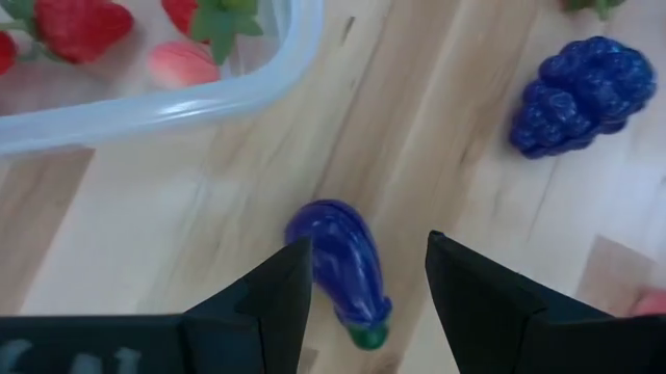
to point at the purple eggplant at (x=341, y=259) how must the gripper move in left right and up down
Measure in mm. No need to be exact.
Left: 8 millimeters, down: 20 millimeters.
